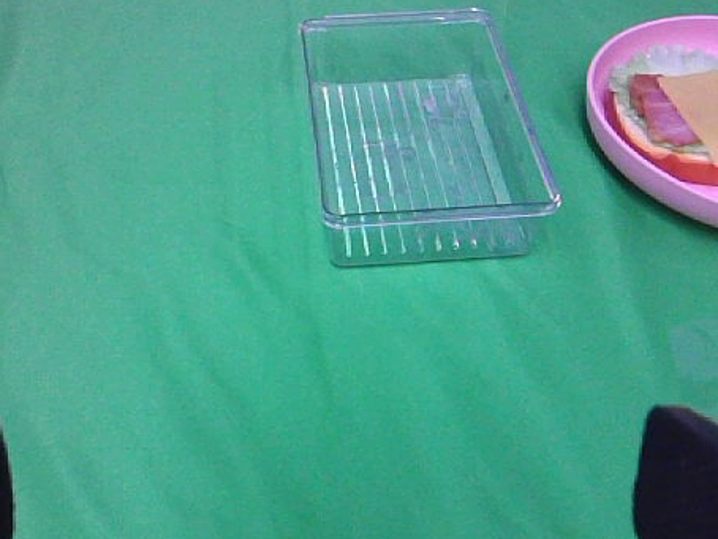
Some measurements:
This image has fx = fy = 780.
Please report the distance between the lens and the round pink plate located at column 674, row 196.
~483 mm.
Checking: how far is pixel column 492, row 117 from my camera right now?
~541 mm.
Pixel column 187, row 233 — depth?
~472 mm.
